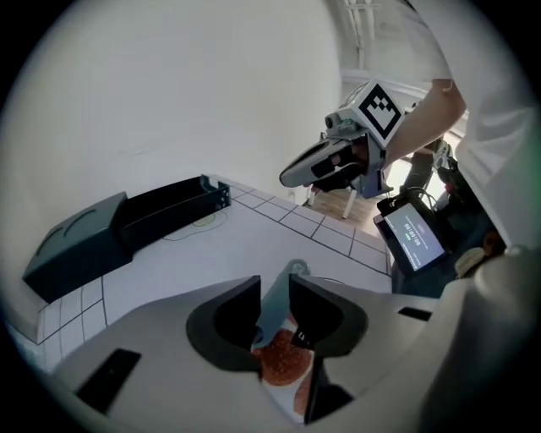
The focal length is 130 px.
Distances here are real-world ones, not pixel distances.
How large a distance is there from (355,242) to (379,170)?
0.126m

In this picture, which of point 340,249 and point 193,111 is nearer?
point 340,249

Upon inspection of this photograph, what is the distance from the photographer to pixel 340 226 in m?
0.237

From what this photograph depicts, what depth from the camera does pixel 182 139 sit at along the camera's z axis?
0.336 meters

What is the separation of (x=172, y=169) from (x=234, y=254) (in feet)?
1.285

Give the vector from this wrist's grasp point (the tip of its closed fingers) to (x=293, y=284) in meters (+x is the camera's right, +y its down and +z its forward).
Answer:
(0.009, 0.001, -0.018)

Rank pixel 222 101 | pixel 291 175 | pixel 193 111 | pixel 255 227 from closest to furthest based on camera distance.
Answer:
pixel 291 175 → pixel 255 227 → pixel 193 111 → pixel 222 101

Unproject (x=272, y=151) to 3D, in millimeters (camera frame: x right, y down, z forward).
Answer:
(4, -391, 739)

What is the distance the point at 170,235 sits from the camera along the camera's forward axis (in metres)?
0.185

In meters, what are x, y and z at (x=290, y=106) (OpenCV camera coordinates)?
(0.122, -0.724, 0.691)

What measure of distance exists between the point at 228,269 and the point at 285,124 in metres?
0.892

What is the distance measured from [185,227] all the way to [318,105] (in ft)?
4.848

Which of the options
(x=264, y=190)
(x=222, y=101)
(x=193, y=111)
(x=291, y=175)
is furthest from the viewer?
(x=264, y=190)

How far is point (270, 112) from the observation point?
0.587 m

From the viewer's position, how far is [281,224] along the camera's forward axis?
0.771 feet

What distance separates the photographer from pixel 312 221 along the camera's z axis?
248mm

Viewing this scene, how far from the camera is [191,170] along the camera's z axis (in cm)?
40.7

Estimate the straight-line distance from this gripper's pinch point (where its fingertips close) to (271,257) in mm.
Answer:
63

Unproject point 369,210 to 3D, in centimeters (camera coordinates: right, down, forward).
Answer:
(154.0, -7.7, 172.2)

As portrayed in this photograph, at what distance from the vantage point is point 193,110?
12.58 inches

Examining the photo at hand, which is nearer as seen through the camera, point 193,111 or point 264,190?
point 193,111

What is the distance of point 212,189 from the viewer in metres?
0.299

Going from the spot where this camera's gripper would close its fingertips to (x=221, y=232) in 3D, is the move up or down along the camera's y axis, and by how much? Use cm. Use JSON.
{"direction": "up", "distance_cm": 2.3}

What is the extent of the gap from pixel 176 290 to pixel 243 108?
65.6 cm

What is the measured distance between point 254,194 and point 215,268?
22.0cm

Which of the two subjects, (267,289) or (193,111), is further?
(193,111)

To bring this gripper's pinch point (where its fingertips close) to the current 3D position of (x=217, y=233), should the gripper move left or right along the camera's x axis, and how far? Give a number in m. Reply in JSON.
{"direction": "left", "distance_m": 0.099}
